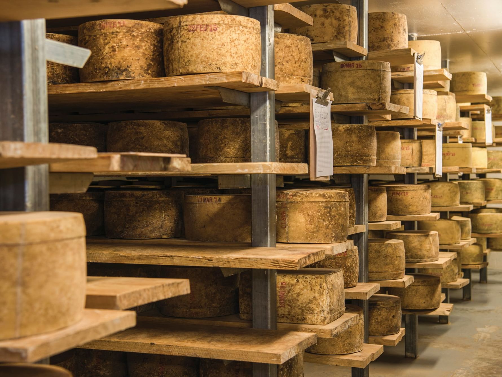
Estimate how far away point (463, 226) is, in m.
6.49
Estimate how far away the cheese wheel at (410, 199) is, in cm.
486.3
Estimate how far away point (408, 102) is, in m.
4.85
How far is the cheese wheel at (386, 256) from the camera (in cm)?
434.8
